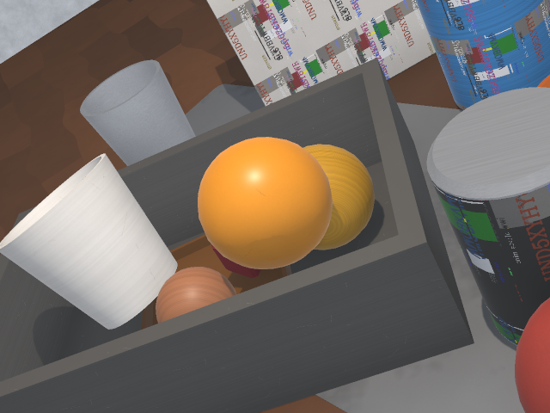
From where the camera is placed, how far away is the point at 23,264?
0.438m

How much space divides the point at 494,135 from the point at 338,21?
0.302 meters

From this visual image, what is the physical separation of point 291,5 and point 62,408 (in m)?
0.345

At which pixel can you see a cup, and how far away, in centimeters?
(94,246), 43.1 centimeters

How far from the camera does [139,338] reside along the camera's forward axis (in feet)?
1.288

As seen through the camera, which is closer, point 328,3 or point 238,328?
point 238,328

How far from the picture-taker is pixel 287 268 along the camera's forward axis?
1.597 feet

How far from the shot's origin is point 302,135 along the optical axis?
531 mm

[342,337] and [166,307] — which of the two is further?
[166,307]

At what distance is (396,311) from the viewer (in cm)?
37.4

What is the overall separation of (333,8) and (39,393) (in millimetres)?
364

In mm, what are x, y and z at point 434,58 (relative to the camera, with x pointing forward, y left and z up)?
(630, -134, 125)

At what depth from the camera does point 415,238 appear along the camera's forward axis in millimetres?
353

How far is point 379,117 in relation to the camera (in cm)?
45.0

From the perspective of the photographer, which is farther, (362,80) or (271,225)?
(362,80)

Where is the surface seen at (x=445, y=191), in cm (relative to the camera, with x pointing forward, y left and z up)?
(32.0, -7.3, 0.6)

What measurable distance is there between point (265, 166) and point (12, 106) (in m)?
0.793

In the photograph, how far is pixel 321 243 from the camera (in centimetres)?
46.8
